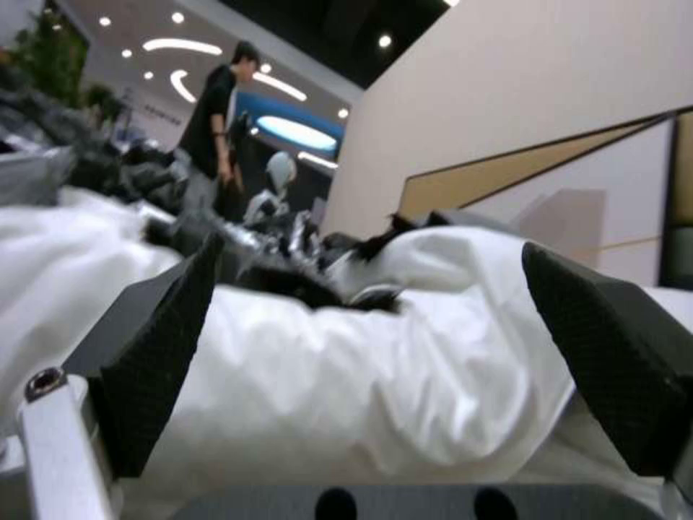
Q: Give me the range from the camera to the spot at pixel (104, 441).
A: About 7.3 centimetres
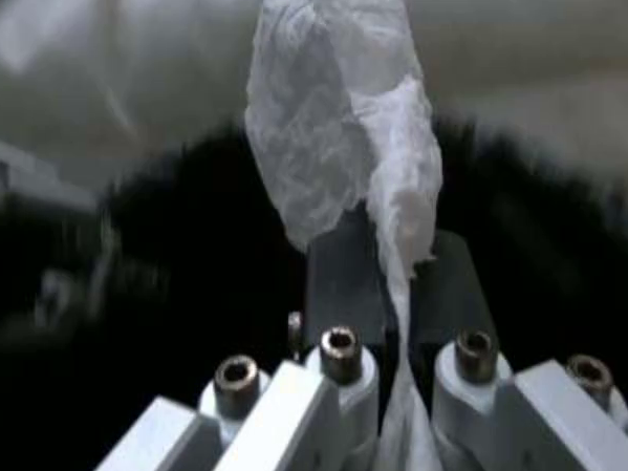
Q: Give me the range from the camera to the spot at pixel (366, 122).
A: About 11.8 centimetres
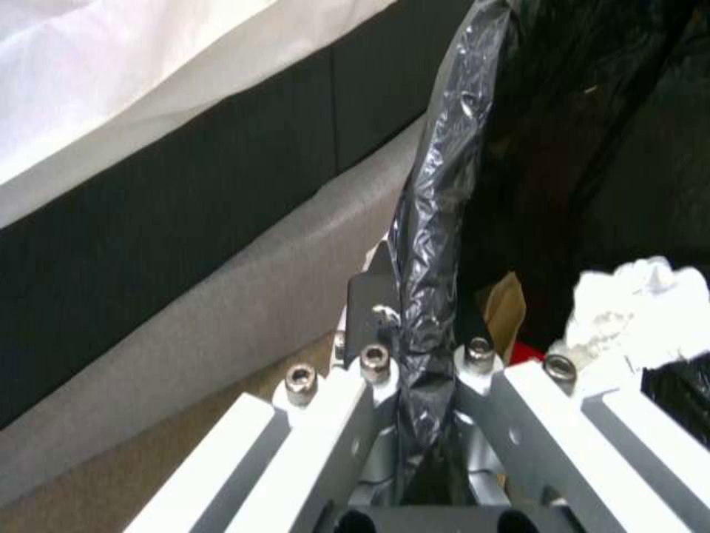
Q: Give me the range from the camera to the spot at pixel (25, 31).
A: About 11.4 centimetres
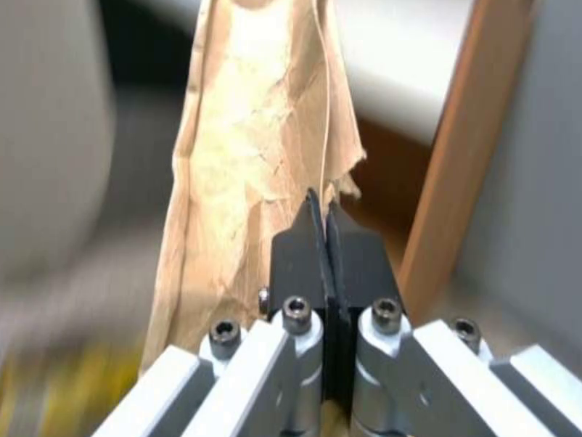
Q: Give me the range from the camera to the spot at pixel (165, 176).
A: About 65.0 centimetres
